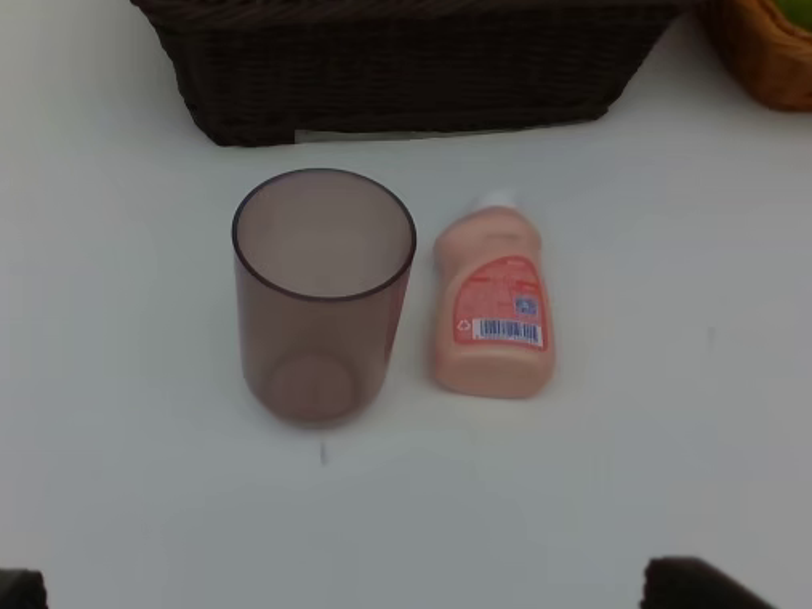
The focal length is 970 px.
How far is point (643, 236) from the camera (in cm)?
50.4
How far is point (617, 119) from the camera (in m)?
0.558
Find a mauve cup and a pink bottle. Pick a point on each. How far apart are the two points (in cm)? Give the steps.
Mauve cup: at (324, 239), depth ≈ 37.7 cm
Pink bottle: at (494, 345), depth ≈ 41.6 cm
Gap in the image plane ≈ 8.4 cm
Depth gap = 41.6 - 37.7 = 3.9 cm
Straight-line distance = √(gap in the image plane² + depth gap²) = √(8.4² + 3.9²) = 9.3 cm
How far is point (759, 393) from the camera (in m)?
0.446
